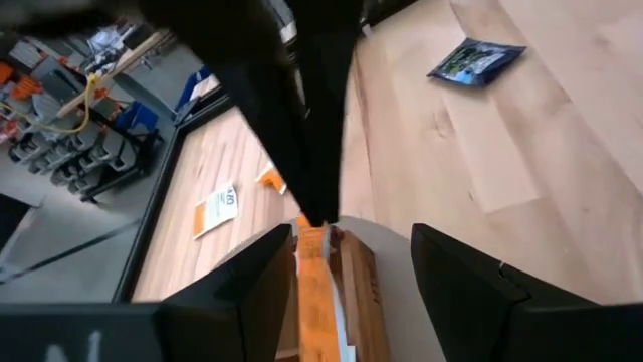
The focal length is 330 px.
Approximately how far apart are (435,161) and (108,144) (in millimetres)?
2963

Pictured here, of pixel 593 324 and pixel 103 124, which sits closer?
pixel 593 324

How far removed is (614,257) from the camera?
0.20 meters

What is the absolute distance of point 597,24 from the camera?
0.29 meters

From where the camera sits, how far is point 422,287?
0.10 meters

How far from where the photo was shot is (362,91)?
0.43m

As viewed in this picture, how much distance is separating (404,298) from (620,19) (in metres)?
0.30

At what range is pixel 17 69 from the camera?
84.02 inches

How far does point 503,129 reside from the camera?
0.946 feet

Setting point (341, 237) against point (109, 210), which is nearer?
point (341, 237)

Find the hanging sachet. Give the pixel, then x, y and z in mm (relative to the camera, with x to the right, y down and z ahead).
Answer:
[312,272], at (-4, 30, 109)

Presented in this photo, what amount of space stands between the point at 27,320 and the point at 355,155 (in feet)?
1.14

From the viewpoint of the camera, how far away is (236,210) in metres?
0.44

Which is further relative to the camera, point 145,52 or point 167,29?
point 145,52

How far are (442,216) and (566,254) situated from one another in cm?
8.9

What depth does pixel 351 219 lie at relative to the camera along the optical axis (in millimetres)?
325

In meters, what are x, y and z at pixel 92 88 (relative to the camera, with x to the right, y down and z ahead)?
(-1.481, -0.607, 2.061)

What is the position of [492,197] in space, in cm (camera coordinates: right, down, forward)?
(13.6, 1.1, 26.2)
